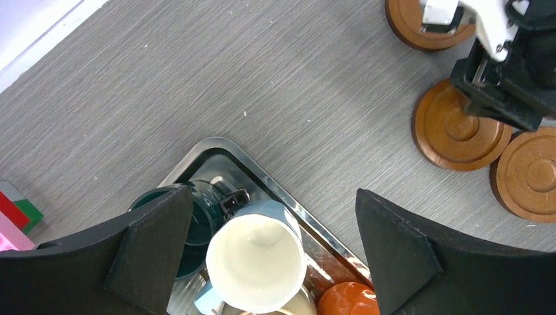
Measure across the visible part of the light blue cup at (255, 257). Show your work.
True size ~ 8.0 cm
Edge pixels: (207, 268), (303, 248)
Size in pixels = sqrt((303 - 207)**2 + (268 - 248)**2) = 98 px
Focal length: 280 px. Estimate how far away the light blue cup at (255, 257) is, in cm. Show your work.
Distance = focal length * true size / size in pixels = 280 * 8.0 / 98 = 22.9 cm
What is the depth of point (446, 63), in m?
0.327
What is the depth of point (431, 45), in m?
0.317
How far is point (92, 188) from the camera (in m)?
0.349
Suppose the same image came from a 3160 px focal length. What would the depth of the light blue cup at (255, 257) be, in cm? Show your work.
Distance = focal length * true size / size in pixels = 3160 * 8.0 / 98 = 258.0 cm
